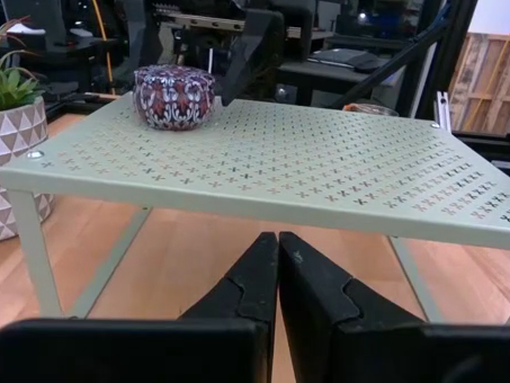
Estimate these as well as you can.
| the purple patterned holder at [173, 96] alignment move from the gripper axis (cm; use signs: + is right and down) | (-5.6, -2.6) |
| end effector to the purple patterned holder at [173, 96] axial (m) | 0.156 |
